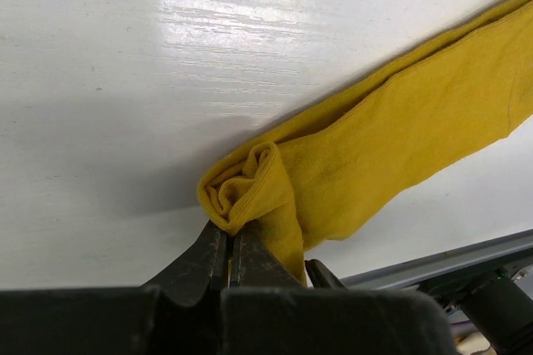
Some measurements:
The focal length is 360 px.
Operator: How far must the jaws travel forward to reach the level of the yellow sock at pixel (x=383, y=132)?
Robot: 3.6 centimetres
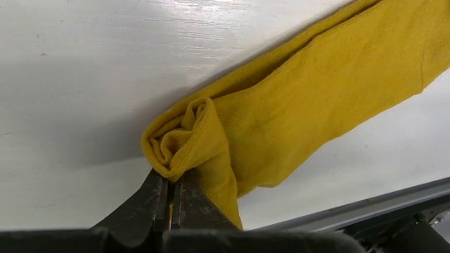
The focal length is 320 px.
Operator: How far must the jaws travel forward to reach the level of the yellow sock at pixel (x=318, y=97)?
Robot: 3.9 centimetres
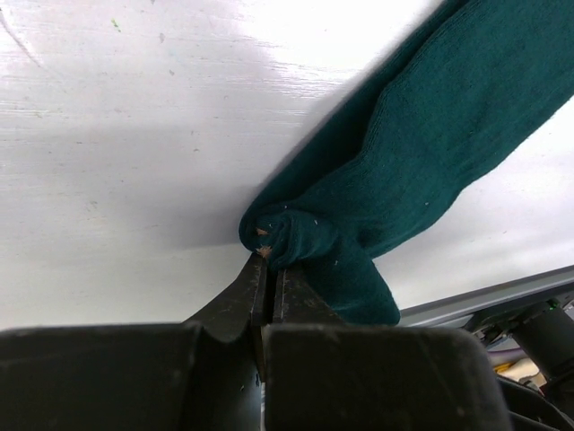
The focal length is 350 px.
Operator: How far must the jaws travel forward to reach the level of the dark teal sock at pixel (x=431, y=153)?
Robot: 3.2 centimetres
